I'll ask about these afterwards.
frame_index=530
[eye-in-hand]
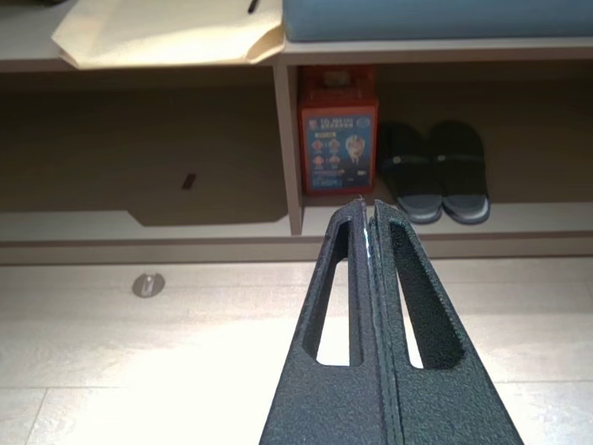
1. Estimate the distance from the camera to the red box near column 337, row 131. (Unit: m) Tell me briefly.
Approximately 0.876 m.
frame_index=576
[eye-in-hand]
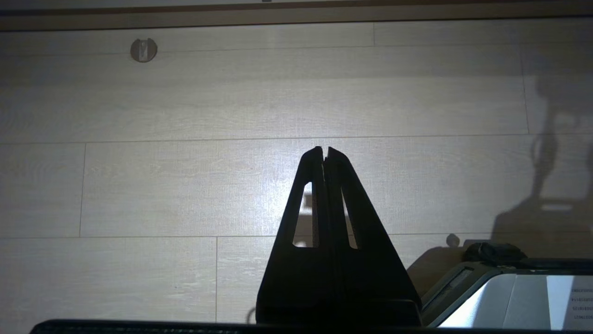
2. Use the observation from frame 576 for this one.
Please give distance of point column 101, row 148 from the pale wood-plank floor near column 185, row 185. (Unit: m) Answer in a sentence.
I get 0.204 m.
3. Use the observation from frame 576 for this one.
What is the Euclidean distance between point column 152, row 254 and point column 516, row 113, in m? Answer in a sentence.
The distance is about 0.807 m.
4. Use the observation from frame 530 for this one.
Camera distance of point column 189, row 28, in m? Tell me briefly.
Around 0.691 m.
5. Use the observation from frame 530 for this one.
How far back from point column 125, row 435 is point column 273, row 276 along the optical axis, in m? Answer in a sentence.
Point column 273, row 276 is farther by 0.194 m.
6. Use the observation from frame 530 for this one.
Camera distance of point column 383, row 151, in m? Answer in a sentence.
Point column 383, row 151 sits about 1.000 m away.
